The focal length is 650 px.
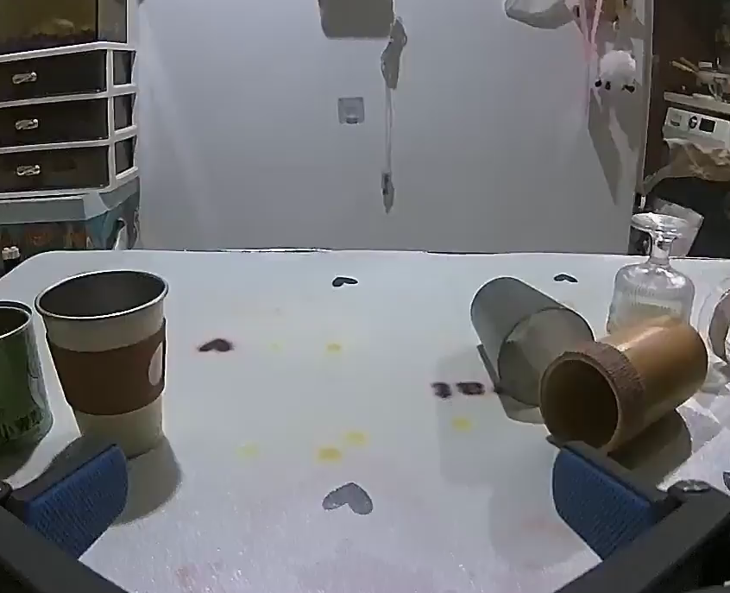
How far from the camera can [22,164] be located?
1079mm

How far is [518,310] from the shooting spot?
1.454 ft

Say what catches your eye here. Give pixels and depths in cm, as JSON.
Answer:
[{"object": "sleeved steel cup", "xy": [110, 358], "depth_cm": 34.2}, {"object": "white table", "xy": [273, 531], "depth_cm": 32.1}, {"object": "brown bamboo cup", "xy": [623, 388], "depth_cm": 35.3}, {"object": "grey cup", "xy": [528, 337], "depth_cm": 42.3}]

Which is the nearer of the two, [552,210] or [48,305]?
[48,305]

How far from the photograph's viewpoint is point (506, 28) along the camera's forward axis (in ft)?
4.006

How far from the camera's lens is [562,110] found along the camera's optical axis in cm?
127.9

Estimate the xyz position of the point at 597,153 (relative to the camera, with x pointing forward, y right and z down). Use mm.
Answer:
(1312, 505, -309)

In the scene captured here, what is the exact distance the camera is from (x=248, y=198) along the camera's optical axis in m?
1.338

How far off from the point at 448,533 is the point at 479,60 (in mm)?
1120

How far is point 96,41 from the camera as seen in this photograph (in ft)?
3.407

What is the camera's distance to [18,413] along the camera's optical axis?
36.4 centimetres

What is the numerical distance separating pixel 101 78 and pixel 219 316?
704mm

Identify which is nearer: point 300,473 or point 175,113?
point 300,473

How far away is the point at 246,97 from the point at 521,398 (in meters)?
1.017

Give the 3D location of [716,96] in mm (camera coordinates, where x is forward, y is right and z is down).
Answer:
(2669, 1698, -958)

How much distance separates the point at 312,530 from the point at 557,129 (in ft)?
3.828

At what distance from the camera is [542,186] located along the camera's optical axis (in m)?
1.336

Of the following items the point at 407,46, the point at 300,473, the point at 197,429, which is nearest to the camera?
the point at 300,473
